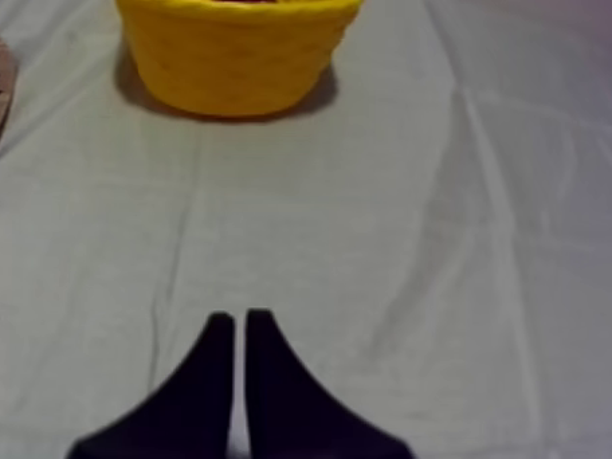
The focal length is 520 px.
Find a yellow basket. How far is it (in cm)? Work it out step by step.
Pixel: (231, 57)
Edges: (126, 35), (341, 35)
Size in the image = 341 - 126 = 215 px
Actual size ≈ 14.8 cm
Distance from the camera = focal length × actual size / size in the image = 520 × 14.8 / 215 = 35.8 cm
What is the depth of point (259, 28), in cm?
31.1
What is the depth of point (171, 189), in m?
0.337
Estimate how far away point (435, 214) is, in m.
0.355
